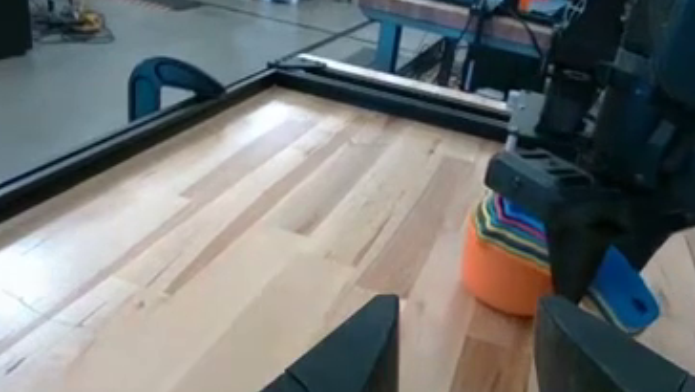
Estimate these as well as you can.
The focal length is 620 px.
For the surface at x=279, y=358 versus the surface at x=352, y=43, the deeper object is the surface at x=352, y=43.
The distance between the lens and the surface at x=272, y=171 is 583 millimeters.
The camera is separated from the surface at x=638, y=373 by 72 millimeters.
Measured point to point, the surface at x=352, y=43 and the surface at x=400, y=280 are 4097 millimeters apart.
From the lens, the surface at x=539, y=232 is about 373 millimeters away.
